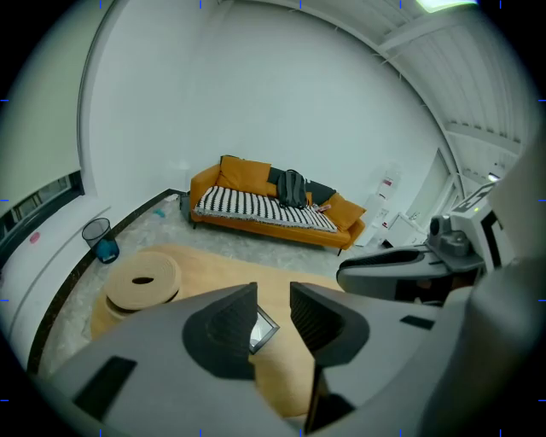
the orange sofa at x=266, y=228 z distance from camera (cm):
107.6
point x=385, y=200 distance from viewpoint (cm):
144.8
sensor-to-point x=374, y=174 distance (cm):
148.5
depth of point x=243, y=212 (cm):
98.9
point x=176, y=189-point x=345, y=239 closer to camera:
point x=345, y=239
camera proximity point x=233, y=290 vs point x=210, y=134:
point x=233, y=290
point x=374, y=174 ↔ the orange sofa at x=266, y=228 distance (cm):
169.8
